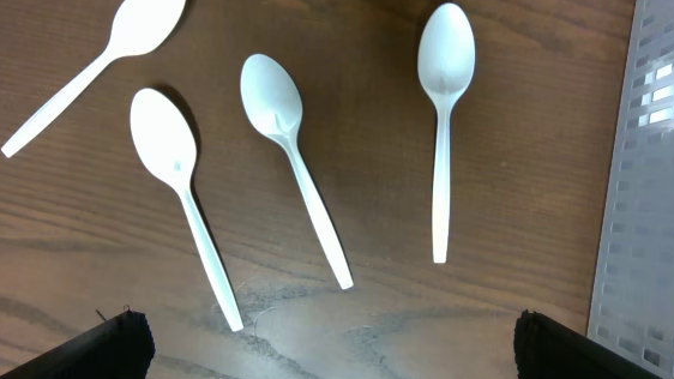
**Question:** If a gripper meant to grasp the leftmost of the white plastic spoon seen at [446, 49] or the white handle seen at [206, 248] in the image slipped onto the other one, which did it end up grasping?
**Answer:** the white plastic spoon

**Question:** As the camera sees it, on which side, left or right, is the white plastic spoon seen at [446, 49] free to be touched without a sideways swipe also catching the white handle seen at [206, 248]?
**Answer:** right

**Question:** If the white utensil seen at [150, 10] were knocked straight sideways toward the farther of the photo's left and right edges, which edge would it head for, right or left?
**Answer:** right

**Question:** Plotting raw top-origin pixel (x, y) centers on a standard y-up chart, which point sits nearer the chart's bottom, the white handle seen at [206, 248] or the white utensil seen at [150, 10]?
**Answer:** the white utensil

